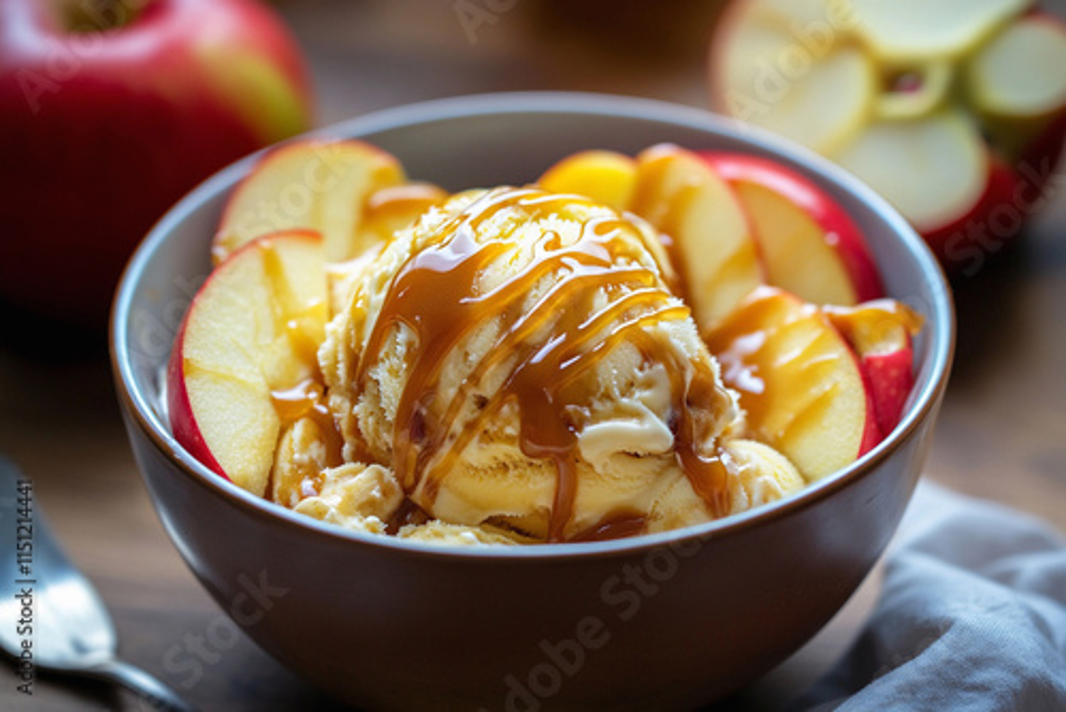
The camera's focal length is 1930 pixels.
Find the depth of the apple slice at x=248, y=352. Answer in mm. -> The apple slice at x=248, y=352 sits about 313 mm away.
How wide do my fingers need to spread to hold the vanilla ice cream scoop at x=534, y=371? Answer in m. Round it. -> It's about 0.07 m across.
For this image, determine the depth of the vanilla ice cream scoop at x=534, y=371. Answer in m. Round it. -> Approximately 0.29 m.
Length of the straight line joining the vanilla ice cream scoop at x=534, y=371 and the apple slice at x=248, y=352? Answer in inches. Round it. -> 2 in or so.
